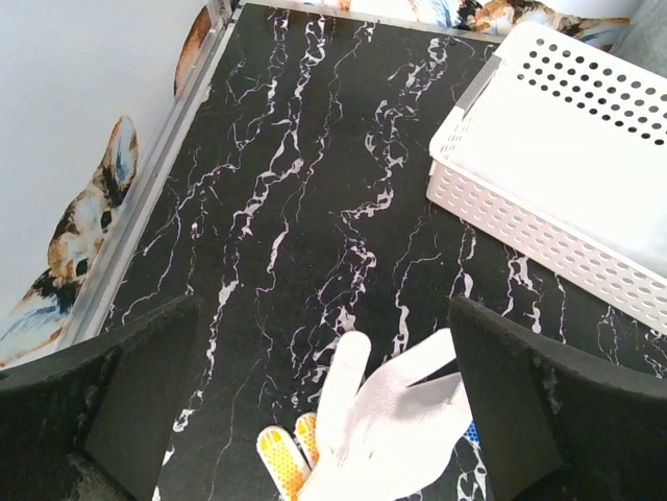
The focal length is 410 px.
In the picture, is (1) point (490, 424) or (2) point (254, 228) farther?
(2) point (254, 228)

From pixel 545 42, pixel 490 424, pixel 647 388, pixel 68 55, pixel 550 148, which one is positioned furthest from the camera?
pixel 550 148

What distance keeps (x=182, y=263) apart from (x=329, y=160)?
0.198m

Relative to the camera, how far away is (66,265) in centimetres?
43.1

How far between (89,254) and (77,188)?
80 mm

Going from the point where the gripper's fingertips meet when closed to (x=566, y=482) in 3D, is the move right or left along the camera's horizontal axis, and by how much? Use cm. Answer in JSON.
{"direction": "right", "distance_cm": 4.7}

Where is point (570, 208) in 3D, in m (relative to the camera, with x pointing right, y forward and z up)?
(0.262, 0.434, 0.049)

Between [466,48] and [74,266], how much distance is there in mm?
543

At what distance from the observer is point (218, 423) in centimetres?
36.8

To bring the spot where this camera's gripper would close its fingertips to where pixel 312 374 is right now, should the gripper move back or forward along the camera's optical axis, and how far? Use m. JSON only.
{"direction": "forward", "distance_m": 0.232}

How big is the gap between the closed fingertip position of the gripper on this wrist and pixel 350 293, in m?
0.262

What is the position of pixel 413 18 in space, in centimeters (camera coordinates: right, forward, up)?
(12.1, 56.1, 32.6)

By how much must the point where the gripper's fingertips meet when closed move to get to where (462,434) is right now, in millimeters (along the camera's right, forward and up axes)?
(111, 177, -126)

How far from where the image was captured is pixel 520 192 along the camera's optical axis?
44.2 centimetres

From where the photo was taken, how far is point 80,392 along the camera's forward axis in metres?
0.079

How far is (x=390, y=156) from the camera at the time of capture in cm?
46.7

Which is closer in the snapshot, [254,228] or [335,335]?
[335,335]

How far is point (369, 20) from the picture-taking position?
0.558 m

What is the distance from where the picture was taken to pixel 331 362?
0.383 meters

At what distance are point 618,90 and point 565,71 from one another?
56mm

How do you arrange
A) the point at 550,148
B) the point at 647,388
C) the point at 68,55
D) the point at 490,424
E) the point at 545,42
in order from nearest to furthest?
the point at 647,388 → the point at 490,424 → the point at 68,55 → the point at 545,42 → the point at 550,148

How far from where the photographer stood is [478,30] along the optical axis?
55.6cm

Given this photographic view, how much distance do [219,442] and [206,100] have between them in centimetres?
38.7

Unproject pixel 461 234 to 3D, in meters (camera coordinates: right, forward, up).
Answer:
(0.143, 0.430, 0.021)

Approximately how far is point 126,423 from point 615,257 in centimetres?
37.3

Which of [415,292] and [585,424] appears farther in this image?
[415,292]

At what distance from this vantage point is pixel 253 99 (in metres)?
0.502
